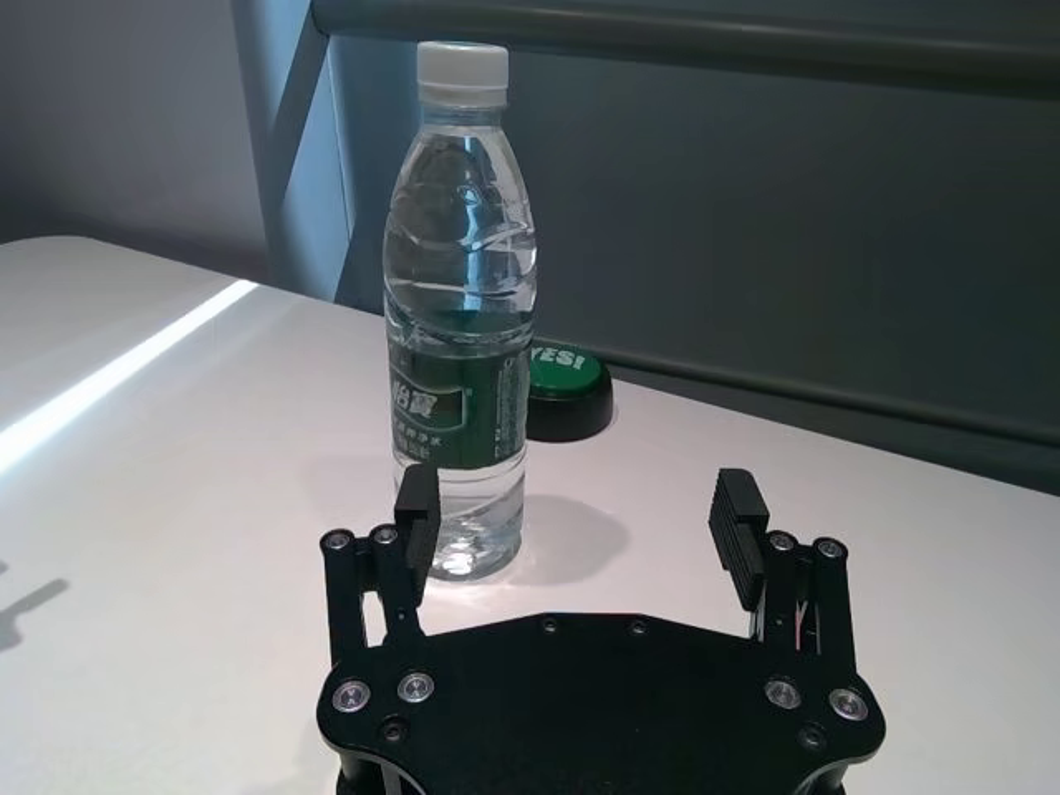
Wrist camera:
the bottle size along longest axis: 223 millimeters
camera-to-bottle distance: 244 millimeters
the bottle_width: 58 millimeters
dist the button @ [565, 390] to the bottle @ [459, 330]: 175 millimeters
